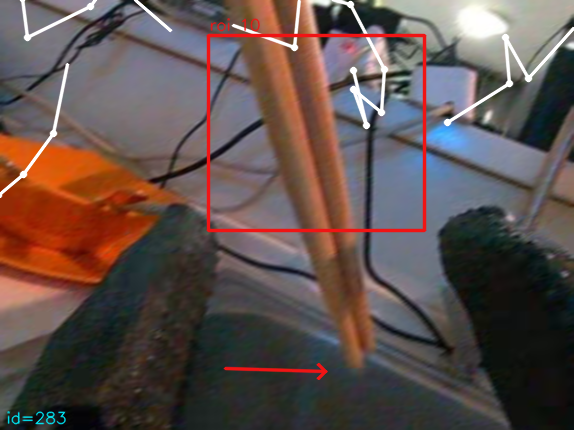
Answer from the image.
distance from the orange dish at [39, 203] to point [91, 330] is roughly 0.30 m
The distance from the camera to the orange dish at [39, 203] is 0.33 m.
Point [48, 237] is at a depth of 0.36 m.
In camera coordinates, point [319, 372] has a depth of 0.43 m.
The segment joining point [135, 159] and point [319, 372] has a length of 0.32 m.
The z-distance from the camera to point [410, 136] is 0.47 m.
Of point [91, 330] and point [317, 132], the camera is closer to point [91, 330].
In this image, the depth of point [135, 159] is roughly 0.56 m.
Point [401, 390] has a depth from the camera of 0.42 m.
